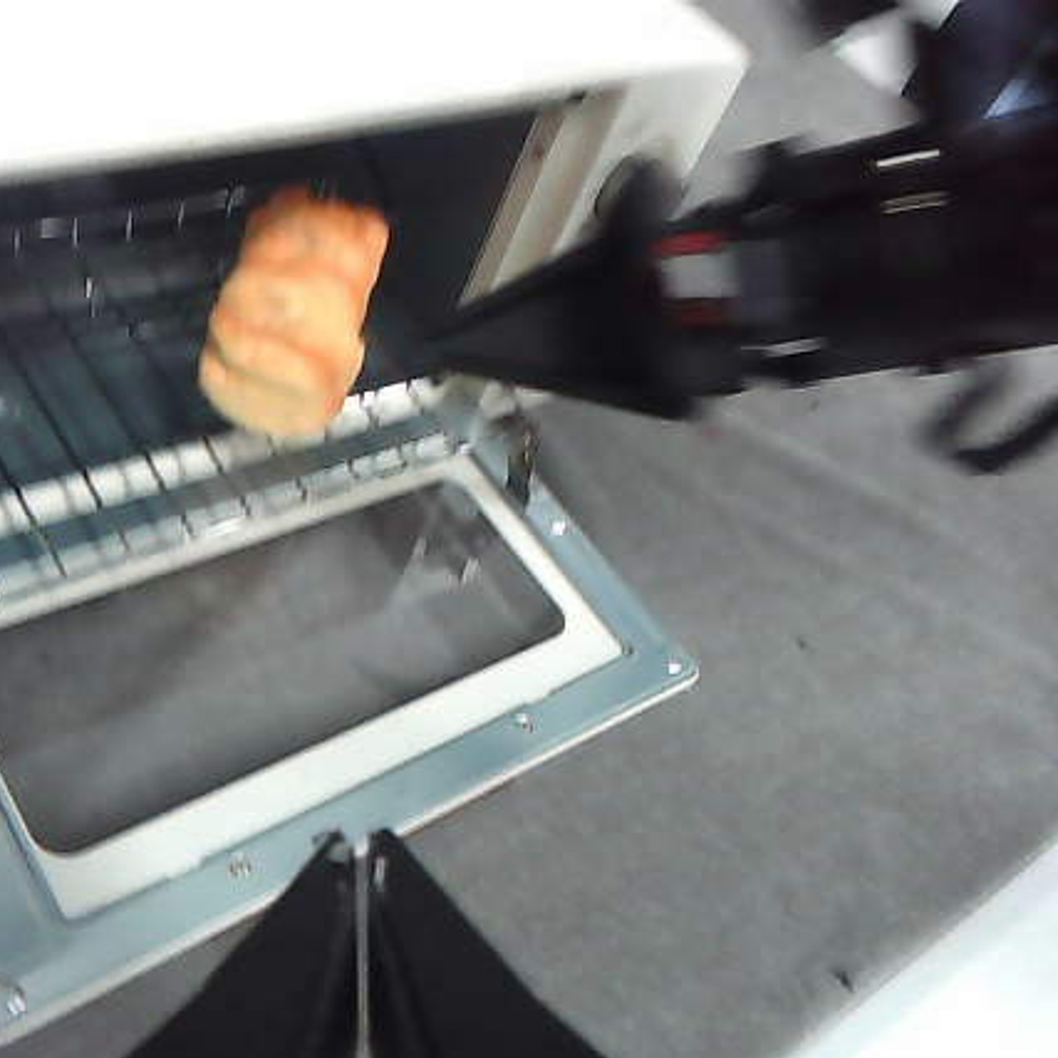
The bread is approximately 5 centimeters in width.
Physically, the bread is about 9 centimeters in length.
